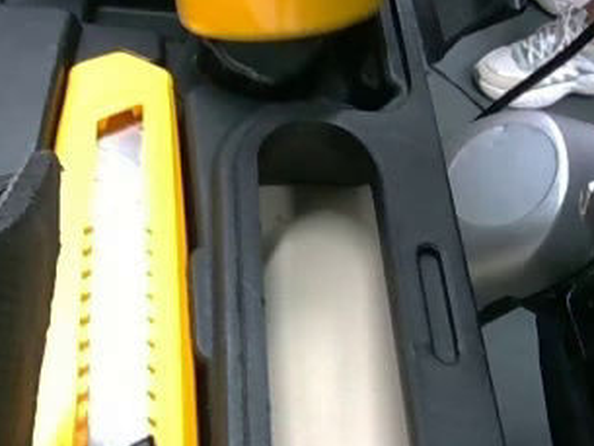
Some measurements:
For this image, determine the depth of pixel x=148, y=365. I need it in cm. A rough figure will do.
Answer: 14 centimetres or so.
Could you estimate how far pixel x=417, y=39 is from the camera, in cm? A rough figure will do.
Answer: It's 19 centimetres away.
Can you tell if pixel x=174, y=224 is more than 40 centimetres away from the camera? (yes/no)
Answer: no
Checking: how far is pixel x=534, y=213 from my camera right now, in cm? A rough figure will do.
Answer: I'd say 38 centimetres.
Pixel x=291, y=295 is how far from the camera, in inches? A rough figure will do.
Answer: Estimated at 6 inches.
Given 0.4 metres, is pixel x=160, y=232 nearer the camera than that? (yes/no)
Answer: yes
